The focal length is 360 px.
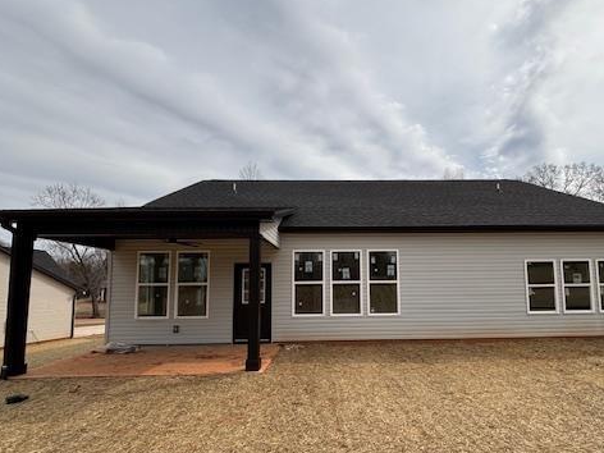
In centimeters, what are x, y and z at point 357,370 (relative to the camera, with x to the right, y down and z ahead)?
(112, 288, 682)

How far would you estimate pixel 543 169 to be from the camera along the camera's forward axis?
32445 millimetres

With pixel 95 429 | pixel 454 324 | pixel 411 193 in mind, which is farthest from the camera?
pixel 411 193

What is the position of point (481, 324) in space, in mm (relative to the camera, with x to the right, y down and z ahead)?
(4992, 2725, 9252)

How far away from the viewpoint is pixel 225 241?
10.1m

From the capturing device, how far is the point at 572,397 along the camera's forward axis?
15.8ft

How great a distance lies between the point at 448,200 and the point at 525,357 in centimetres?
592

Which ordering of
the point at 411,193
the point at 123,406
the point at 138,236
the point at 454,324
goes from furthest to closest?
1. the point at 411,193
2. the point at 454,324
3. the point at 138,236
4. the point at 123,406

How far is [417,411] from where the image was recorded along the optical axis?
179 inches

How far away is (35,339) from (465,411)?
739 inches

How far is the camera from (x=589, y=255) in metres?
9.33

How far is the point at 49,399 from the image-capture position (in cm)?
583

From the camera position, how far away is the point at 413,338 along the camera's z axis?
9.34 m

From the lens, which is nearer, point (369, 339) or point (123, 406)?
point (123, 406)

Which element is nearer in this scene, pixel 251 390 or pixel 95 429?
pixel 95 429

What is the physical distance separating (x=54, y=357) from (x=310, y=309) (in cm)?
699

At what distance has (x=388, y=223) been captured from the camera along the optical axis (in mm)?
9889

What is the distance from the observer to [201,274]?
1024 cm

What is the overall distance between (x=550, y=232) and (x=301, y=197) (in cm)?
772

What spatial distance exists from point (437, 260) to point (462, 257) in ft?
2.39

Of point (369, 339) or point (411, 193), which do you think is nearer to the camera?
point (369, 339)

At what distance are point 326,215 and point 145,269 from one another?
17.4 feet

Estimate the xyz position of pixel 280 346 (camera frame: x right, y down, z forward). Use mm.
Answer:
(-520, 3161, 9253)
